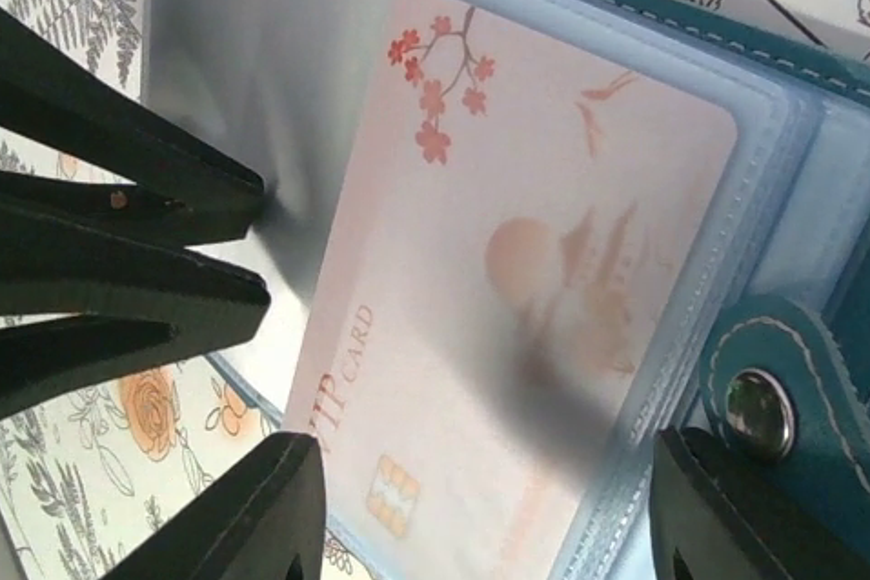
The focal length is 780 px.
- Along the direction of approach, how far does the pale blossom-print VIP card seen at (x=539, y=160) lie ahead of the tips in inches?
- 0.8 inches
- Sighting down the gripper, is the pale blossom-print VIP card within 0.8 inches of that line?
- no
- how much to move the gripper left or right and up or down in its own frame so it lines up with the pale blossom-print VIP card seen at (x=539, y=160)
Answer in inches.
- right: 0.2 inches; up: 1.3 inches
